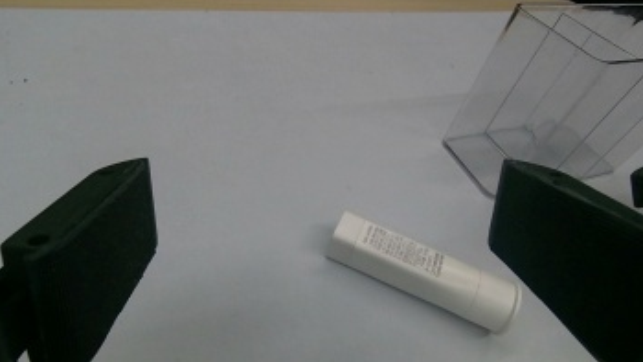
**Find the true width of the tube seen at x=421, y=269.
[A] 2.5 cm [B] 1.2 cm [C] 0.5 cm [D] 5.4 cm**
A

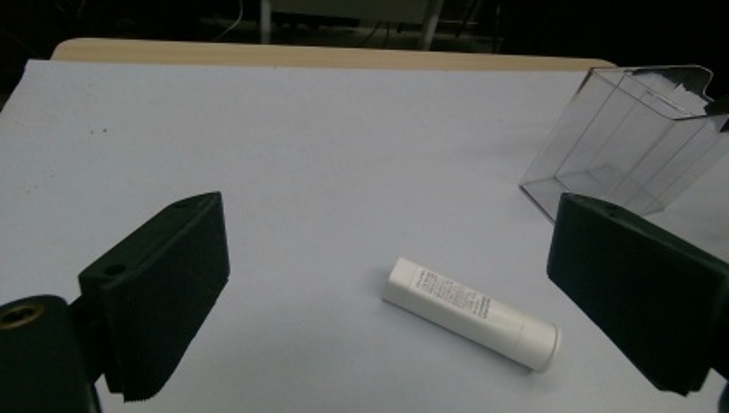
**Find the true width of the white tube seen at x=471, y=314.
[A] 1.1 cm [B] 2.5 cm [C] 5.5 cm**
B

